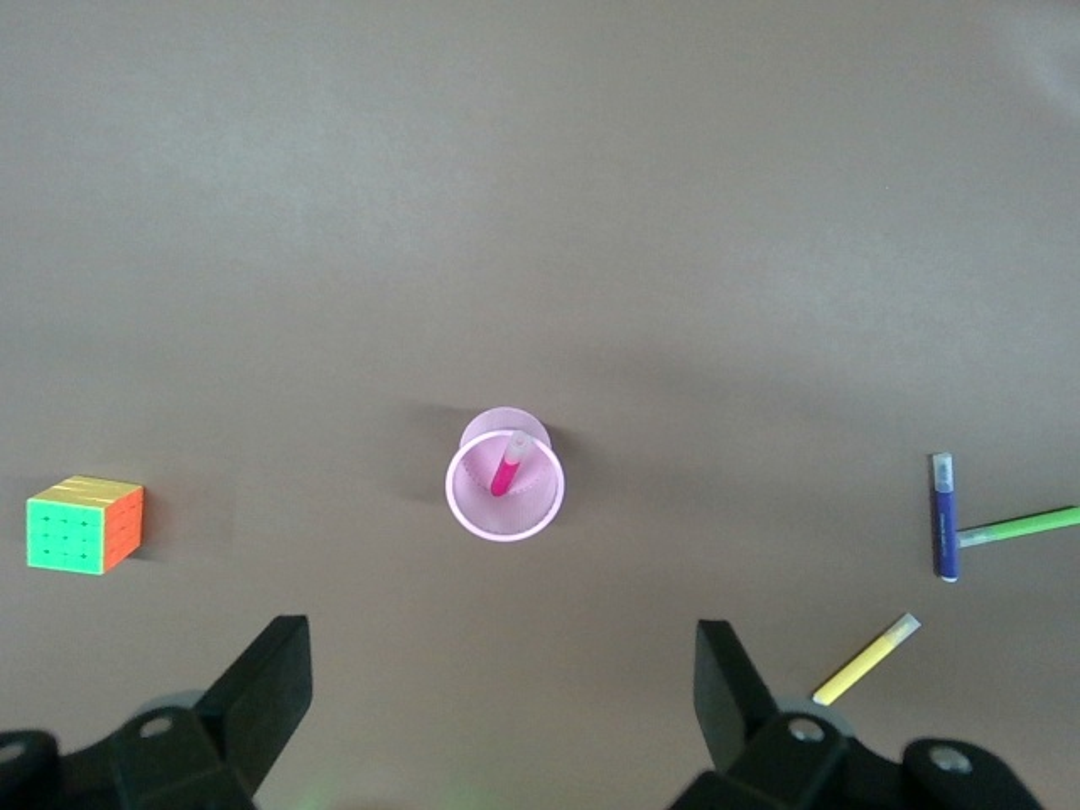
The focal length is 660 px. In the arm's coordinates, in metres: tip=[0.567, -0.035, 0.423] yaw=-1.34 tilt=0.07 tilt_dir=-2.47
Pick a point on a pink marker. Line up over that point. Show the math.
Pink marker: at (518, 442)
Going straight down, the gripper lands at: (518, 415)
Offset right in the image ≈ 0.001 m
Offset up in the image ≈ -0.008 m
Image right, in the arm's axes = (cos(yaw), sin(yaw)) = (cos(-1.34), sin(-1.34)) = (0.229, -0.973)
Image up, in the arm's axes = (-sin(yaw), cos(yaw)) = (0.973, 0.229)
Move = offset right * image right + offset up * image up = 0.001 * (0.229, -0.973) + (-0.008) * (0.973, 0.229) = (-0.008, -0.003) m
New position = tip + move = (0.567, -0.035) + (-0.008, -0.003) = (0.559, -0.038) m
Distance to move = sqrt((-0.008)^2 + (-0.003)^2) = 0.009 m
Already lined up (within 0.02 m)? 0.009 < 0.02, so yes
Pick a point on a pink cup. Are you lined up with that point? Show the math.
Pink cup: at (508, 518)
Going straight down, the gripper lands at: (518, 415)
Offset right in the image ≈ -0.010 m
Offset up in the image ≈ -0.082 m
Image right, in the arm's axes = (cos(yaw), sin(yaw)) = (cos(-1.34), sin(-1.34)) = (0.229, -0.973)
Image up, in the arm's axes = (-sin(yaw), cos(yaw)) = (0.973, 0.229)
Move = offset right * image right + offset up * image up = -0.010 * (0.229, -0.973) + (-0.082) * (0.973, 0.229) = (-0.082, -0.009) m
New position = tip + move = (0.567, -0.035) + (-0.082, -0.009) = (0.485, -0.044) m
Distance to move = sqrt((-0.082)^2 + (-0.009)^2) = 0.082 m
Lined up (within 0.02 m)? 0.082 >= 0.02, so no
